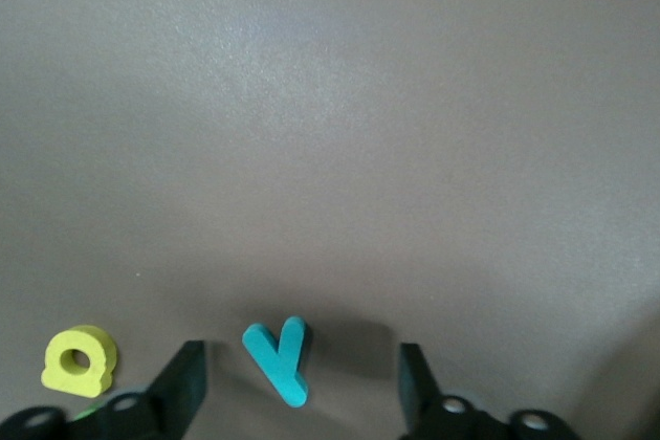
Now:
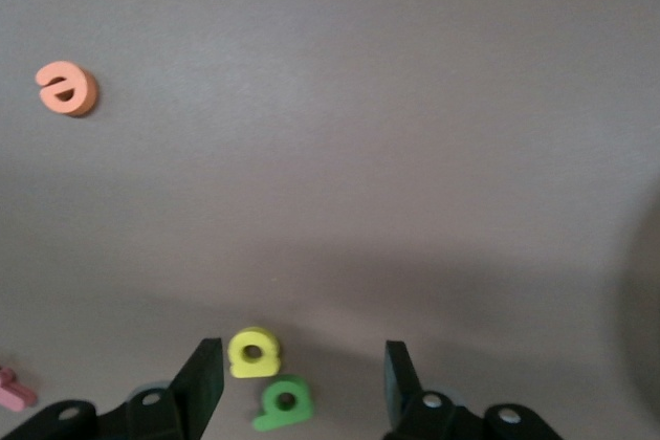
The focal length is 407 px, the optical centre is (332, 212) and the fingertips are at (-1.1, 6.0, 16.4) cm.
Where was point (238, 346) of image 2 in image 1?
[59, 349]
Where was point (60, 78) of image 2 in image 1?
out of view
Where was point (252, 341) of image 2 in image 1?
[78, 345]
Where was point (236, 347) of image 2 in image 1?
[57, 349]
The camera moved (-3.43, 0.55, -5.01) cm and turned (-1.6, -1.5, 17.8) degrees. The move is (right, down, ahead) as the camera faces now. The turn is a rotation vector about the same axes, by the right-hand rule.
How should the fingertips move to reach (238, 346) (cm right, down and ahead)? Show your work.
In image 1: (59, 349)
Lens distortion: small
With the camera's turn undone = (59, 349) rotated by (1.6, 1.5, -17.8) degrees = (128, 408)
Shift in x = 128 - 238 = -110 px
Pixels from centre = 128 - 332 = -204 px
Depth = (focal length * move right - pixels from centre * move ahead) / shift = (407 * (-3.43) - (-204) * (-5.01)) / (-110) = (-1396.01 - 1022.04) / (-110) = -2418.05 / (-110) = 22.0 cm
Right of the camera = (x - centre x) * depth / focal length = (238 - 332) * 22.0 / 407 = -5.1 cm
Down from the camera = (y - centre y) * depth / focal length = (346 - 212) * 22.0 / 407 = 7.2 cm
Offset = (right, down, depth) - fingertips = (-5.1, 7.2, 22.0) - (-1.1, 6.0, 16.4) = (-4.0, 1.2, 5.6) cm
Would the fingertips close on that exact spot? no
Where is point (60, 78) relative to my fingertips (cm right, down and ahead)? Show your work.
In image 1: out of view, so can't triangulate
Depth by eye: about 20.4 cm
Right of the camera: about -13.8 cm
Down from the camera: about -6.8 cm
Offset = (right, down, depth) - fingertips = (-13.8, -6.8, 20.4) - (-1.1, 6.0, 16.4) = (-12.7, -12.8, 4.0) cm
Would the fingertips close on that exact spot? no
